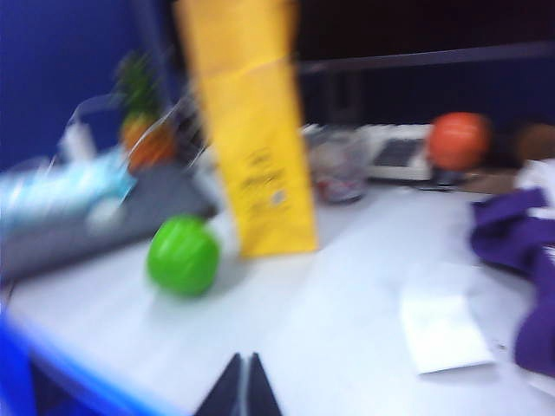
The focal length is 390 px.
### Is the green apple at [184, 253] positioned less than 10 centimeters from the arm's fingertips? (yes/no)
No

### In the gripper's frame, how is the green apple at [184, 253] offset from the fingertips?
Left 9.4 centimeters, down 16.2 centimeters, forward 24.5 centimeters

